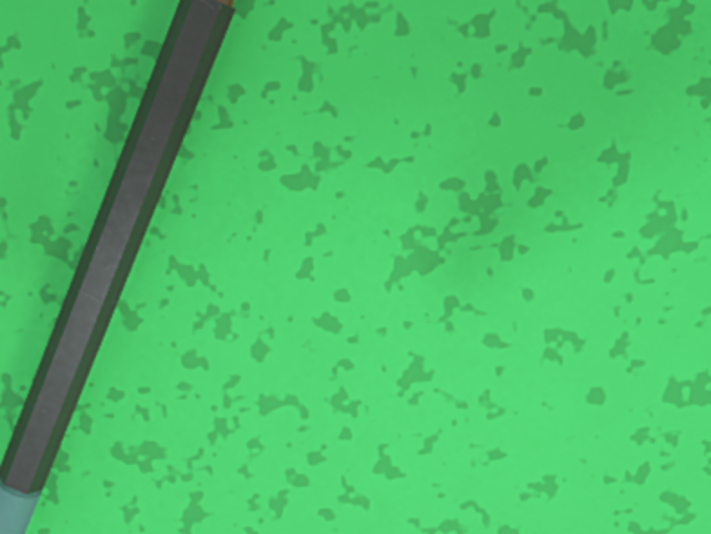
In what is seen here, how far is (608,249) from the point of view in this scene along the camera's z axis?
21.4 cm

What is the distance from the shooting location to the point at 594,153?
0.210 m

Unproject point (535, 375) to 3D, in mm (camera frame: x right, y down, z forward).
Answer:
(37, 22, 219)

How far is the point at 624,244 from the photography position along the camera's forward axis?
0.214 metres

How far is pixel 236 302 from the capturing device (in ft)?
0.691

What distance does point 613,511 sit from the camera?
228mm

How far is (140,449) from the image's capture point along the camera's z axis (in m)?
0.216

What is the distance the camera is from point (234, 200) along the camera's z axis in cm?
20.6

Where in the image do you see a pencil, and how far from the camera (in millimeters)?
(118, 231), 196 millimeters

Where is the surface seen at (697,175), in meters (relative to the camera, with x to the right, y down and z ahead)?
(0.065, -0.017, 0.212)

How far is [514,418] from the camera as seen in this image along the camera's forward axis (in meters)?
0.221
